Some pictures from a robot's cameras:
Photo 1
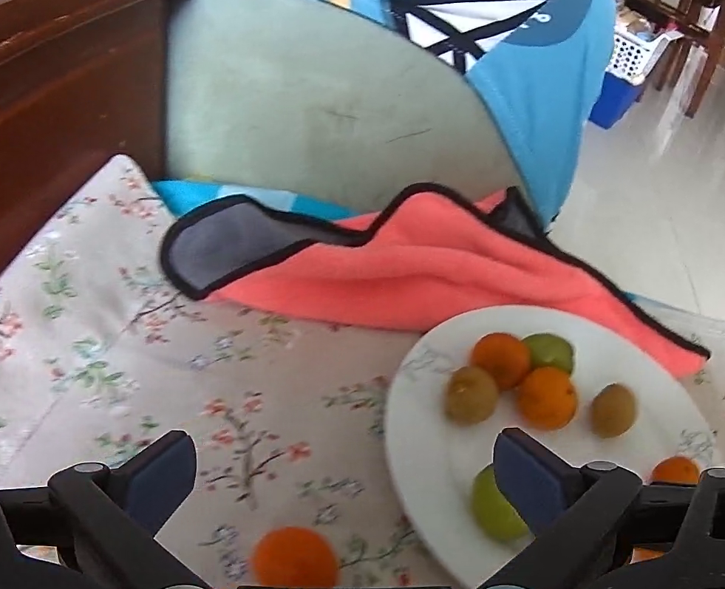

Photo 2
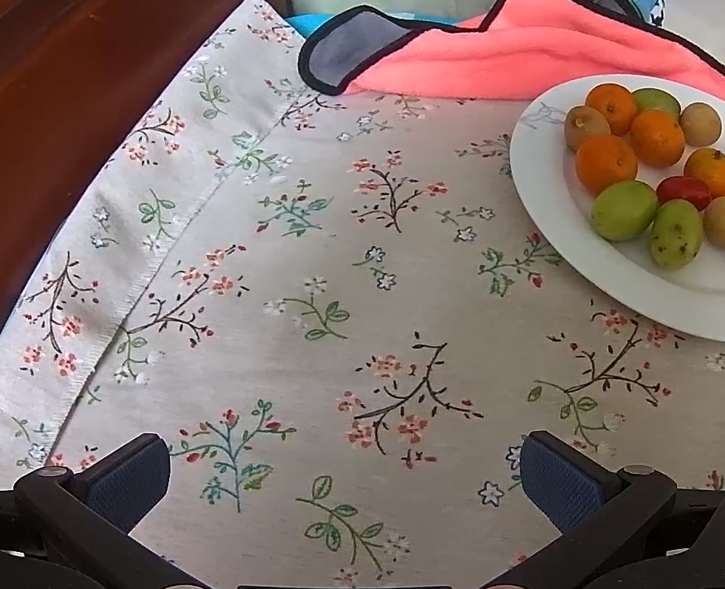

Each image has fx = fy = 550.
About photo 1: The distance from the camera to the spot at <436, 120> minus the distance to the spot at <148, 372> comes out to 9.9 centimetres.
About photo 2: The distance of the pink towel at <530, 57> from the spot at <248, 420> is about 28.2 centimetres.
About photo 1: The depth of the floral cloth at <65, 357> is 25.7 centimetres.
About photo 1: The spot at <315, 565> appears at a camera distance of 18.8 centimetres.
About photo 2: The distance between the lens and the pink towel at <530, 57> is 32.8 centimetres.
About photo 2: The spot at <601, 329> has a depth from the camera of 22.9 centimetres.
